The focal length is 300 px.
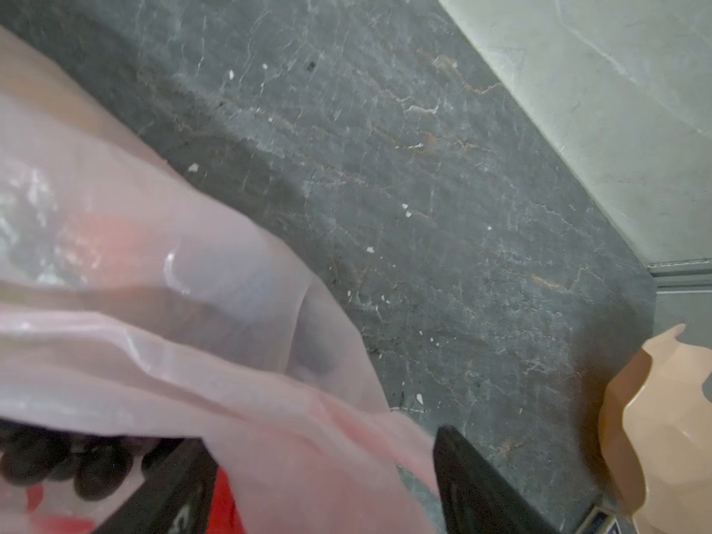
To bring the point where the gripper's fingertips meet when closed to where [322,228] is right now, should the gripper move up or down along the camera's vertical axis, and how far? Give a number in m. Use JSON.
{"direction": "up", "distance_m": 0.077}

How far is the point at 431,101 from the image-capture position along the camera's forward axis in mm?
299

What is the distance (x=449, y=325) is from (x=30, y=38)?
33.4 centimetres

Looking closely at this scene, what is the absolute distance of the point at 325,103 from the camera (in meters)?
0.23

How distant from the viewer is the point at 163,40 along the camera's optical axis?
0.585 ft

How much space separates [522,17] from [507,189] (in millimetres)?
166

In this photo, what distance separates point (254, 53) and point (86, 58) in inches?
3.97

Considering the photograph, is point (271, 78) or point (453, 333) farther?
point (453, 333)

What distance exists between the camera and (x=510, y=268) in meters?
0.34

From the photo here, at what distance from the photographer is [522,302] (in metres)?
0.34

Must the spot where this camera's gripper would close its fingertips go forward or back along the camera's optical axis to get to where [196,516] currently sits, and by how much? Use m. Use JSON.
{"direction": "back", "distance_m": 0.021}

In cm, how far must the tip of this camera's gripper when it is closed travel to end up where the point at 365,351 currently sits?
13.4

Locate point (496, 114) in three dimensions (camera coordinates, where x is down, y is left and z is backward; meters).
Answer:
(-0.160, -0.155, -0.351)

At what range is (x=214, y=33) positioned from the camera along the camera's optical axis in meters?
0.20

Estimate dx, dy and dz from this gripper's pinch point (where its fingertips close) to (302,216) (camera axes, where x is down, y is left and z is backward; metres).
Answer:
(-0.085, 0.030, -0.122)

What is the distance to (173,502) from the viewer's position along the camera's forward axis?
6.1cm

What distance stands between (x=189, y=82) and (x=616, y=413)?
0.47m

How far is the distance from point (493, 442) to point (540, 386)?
90mm

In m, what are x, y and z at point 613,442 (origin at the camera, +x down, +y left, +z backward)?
(0.166, -0.258, -0.328)

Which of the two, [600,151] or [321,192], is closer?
[321,192]

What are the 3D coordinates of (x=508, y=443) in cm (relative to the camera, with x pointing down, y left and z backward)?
(16.1, -14.7, -30.6)

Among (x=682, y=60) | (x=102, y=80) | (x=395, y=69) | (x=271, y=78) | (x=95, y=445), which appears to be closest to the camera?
(x=95, y=445)

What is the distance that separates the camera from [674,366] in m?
0.40

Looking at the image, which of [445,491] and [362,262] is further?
[362,262]

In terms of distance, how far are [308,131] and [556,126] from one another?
35.1 cm

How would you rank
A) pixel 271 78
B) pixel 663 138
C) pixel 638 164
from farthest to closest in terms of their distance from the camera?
pixel 638 164 → pixel 663 138 → pixel 271 78

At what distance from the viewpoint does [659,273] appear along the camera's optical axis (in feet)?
1.80
